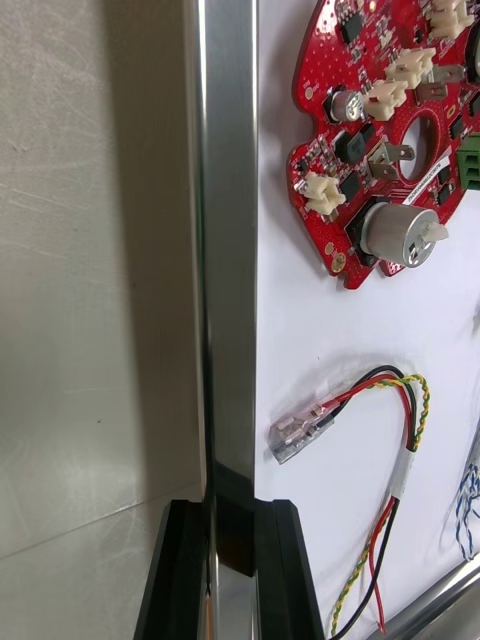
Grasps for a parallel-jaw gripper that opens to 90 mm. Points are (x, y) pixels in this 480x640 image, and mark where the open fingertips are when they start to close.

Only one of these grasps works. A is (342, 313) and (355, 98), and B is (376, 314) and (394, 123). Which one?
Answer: B

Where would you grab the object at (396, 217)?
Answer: [[363, 293], [407, 161]]

